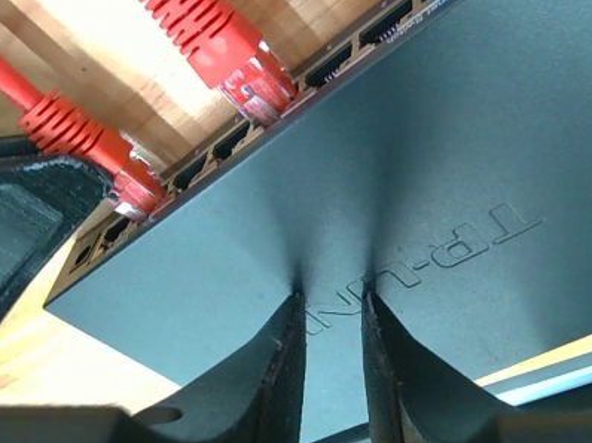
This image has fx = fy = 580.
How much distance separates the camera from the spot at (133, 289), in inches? Looks like 5.8 inches.
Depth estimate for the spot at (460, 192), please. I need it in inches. It's 4.7 inches away.
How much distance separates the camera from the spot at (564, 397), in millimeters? The camera is 204 millimeters from the spot at (564, 397).
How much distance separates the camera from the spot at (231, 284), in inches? Approximately 5.6 inches.
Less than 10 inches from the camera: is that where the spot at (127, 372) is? Yep
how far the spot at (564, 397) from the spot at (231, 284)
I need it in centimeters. 13.9 centimeters
